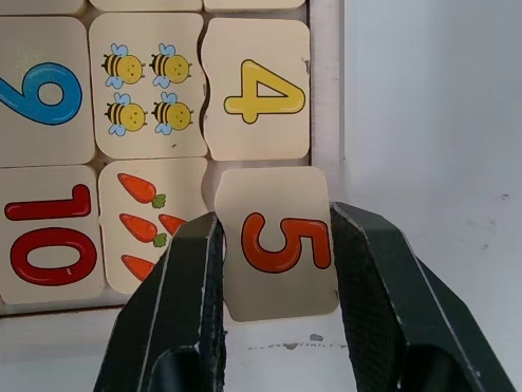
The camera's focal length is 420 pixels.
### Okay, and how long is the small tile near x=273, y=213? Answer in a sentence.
Measured along its longest side, the small tile near x=273, y=213 is about 0.035 metres.

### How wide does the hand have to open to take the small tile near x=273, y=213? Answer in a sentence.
A gripper closing on the small tile near x=273, y=213 needs an opening of about 0.024 metres.

